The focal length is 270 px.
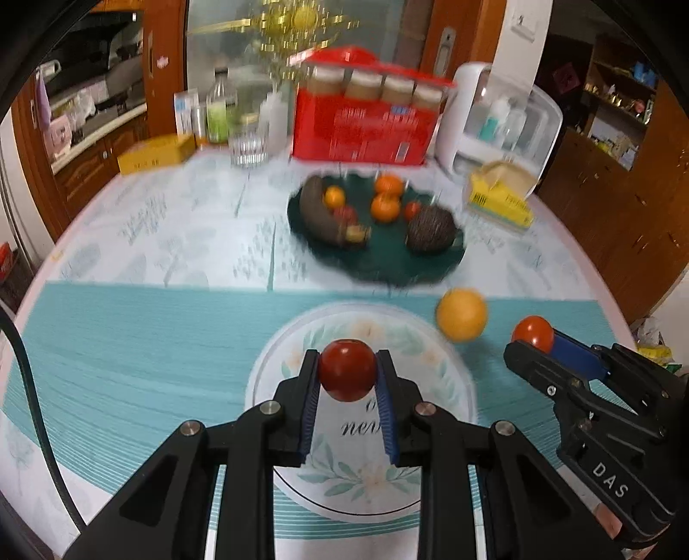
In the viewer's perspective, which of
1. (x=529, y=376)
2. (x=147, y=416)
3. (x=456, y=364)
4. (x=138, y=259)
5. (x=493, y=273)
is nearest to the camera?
(x=529, y=376)

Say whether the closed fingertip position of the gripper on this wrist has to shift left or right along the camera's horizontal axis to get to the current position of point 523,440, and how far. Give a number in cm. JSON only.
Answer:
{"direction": "right", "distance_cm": 5.3}

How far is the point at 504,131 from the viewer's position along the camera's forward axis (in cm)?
44.1

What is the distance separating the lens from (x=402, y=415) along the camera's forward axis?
0.07 meters

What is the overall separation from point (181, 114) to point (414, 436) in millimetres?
744

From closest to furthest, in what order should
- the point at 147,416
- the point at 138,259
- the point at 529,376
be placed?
the point at 529,376
the point at 147,416
the point at 138,259

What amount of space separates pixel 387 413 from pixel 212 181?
46.7cm

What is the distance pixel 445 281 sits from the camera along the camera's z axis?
308 mm

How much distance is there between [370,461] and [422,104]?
553mm

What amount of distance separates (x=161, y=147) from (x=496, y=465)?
663mm

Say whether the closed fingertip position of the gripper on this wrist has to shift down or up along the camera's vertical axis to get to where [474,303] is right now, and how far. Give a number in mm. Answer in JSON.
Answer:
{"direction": "up", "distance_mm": 24}

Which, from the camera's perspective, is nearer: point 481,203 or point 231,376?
point 231,376

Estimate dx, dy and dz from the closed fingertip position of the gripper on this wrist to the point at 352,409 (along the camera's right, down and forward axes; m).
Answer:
(0.008, 0.060, 0.070)

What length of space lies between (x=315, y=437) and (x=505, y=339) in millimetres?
232

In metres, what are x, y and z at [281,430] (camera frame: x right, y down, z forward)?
(-0.019, 0.042, 0.072)

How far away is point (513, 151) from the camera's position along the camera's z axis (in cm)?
43.3

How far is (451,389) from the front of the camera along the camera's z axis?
0.22 meters

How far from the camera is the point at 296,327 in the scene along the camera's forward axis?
24.3 centimetres

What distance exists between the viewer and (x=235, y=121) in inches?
18.45

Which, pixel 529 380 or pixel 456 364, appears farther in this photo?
pixel 456 364

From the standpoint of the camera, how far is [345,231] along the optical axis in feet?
0.92

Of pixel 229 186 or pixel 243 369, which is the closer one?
pixel 243 369

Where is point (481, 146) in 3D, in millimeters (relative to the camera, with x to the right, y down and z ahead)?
(283, -298, 427)

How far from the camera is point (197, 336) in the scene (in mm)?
221

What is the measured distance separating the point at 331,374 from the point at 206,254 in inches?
10.04

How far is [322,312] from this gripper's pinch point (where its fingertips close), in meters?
0.13

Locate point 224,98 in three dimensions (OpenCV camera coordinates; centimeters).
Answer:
(-25.8, -42.0, 42.0)
